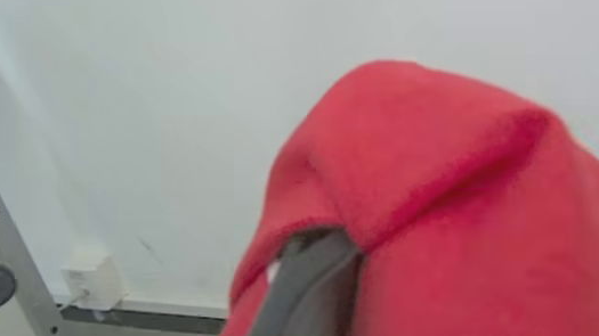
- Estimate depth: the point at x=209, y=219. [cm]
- Approximately 91.4 cm.
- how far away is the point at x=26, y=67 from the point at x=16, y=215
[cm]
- Approximately 33.9 cm.
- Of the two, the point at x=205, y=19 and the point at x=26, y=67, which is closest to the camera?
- The point at x=205, y=19.
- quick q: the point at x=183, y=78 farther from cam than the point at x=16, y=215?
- No.
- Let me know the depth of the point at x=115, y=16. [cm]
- Approximately 81.2 cm.
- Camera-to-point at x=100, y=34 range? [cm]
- Approximately 84.1 cm.
